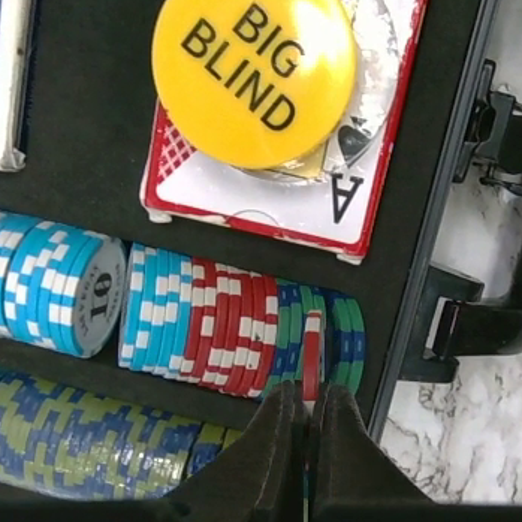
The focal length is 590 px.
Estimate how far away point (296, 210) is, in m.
0.162
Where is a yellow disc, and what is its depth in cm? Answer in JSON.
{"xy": [255, 48], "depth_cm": 13.9}
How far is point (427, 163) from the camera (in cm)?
16.4
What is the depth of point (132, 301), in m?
0.167
